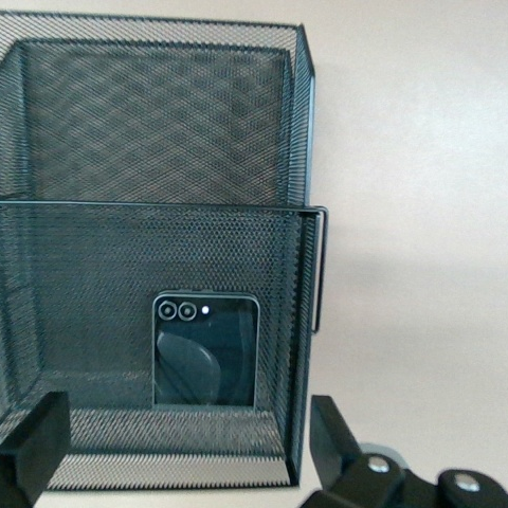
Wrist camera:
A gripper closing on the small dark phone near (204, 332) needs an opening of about 7.0 centimetres.
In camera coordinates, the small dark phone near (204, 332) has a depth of 27.3 centimetres.
